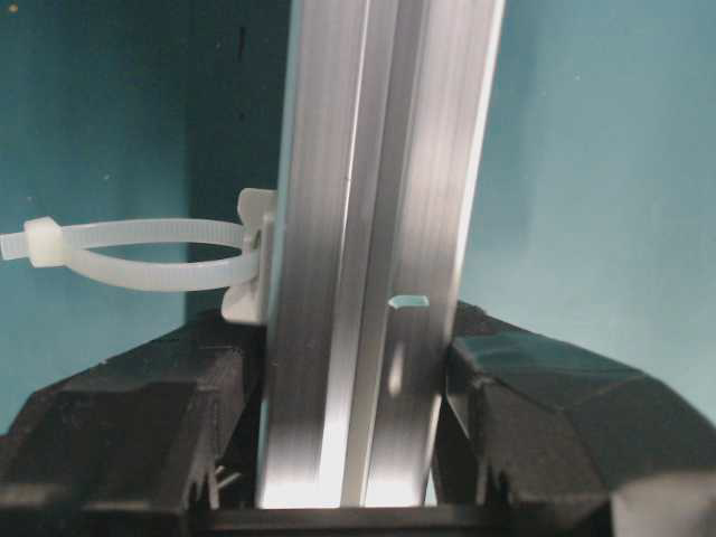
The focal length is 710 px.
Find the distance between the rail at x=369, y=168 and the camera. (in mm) 107 millimetres
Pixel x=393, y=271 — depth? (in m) 0.110 metres
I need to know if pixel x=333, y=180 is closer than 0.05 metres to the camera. No
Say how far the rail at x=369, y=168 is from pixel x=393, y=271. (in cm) 1.6 centimetres
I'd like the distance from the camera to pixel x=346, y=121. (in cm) 10.5 centimetres
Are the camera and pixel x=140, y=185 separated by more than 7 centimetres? Yes
